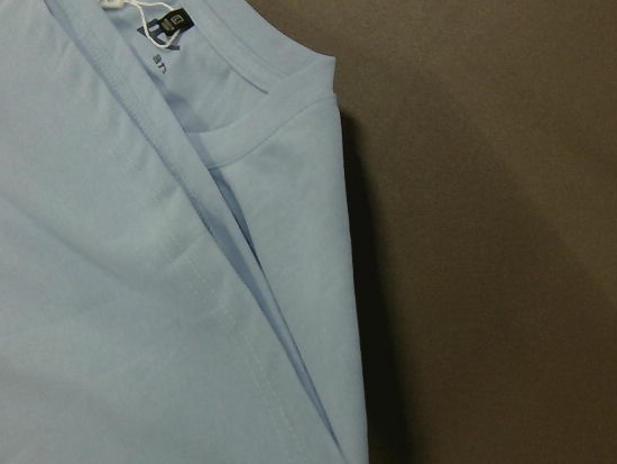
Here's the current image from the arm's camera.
For this image, determine the depth of the surface at 316,9.
Approximately 23.9 cm.
As seen in the photo, which lies farther from the camera: the surface at 417,400 or the surface at 128,106?
The more distant is the surface at 128,106.
How far is the surface at 128,106 located from the surface at 101,334?
Looks like 11.0 cm.
is the surface at 117,207 behind the surface at 239,438 depth-wise
Yes or no?
Yes
